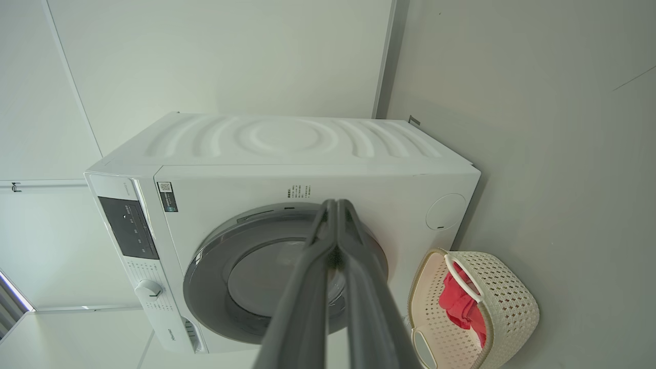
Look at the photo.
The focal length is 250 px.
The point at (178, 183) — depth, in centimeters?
37.4 cm.
